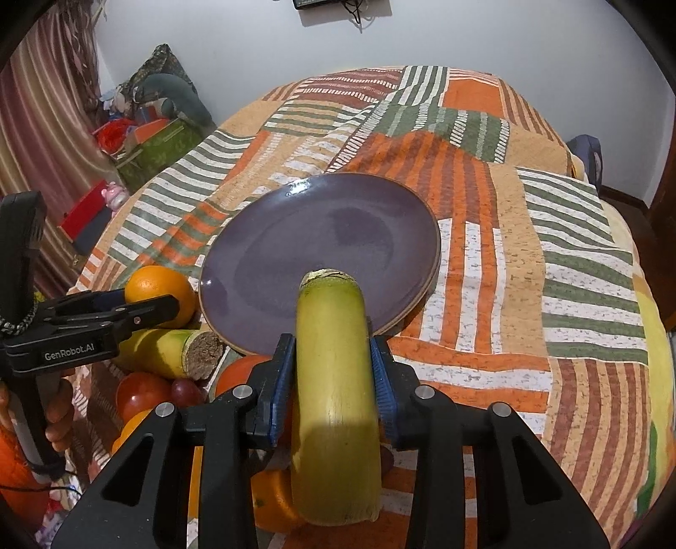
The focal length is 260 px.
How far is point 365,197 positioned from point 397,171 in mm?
69

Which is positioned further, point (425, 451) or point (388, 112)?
point (388, 112)

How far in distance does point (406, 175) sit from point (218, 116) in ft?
5.117

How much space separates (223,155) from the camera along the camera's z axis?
1.251ft

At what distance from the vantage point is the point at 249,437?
6.3 centimetres

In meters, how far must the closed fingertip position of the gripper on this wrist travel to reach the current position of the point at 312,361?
0.032

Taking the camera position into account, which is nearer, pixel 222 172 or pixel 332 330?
pixel 332 330

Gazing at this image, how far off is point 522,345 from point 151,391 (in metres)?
0.236

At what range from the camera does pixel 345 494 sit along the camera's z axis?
0.064 metres

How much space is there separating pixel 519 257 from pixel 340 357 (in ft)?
0.497

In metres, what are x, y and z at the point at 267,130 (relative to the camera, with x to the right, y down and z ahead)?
(-0.110, -0.261, 0.392)

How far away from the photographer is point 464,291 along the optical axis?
0.157m

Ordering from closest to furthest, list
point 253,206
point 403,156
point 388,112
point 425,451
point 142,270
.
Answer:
point 425,451, point 142,270, point 253,206, point 403,156, point 388,112

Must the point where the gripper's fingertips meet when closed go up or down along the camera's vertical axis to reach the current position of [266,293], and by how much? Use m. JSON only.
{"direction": "up", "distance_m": 0.026}

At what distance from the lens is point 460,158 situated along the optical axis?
27.8 centimetres

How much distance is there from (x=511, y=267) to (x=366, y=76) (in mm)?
522

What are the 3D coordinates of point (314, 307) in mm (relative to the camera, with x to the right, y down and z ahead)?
(-7, 12, 115)

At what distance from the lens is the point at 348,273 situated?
0.609 feet

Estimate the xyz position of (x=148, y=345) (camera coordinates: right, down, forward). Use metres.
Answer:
(-0.128, 0.046, 0.147)

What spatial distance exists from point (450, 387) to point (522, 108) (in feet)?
1.778

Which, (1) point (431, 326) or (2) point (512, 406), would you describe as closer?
(2) point (512, 406)

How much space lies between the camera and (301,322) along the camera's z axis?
0.377ft

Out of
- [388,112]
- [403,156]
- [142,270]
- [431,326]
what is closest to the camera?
[431,326]

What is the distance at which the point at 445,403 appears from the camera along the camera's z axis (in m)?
0.068

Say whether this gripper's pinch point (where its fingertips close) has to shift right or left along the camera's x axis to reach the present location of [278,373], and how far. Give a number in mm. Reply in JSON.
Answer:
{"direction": "left", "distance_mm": 20}

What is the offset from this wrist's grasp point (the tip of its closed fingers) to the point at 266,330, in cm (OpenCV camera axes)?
(-4.3, -0.3, 3.7)

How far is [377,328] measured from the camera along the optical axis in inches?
5.47
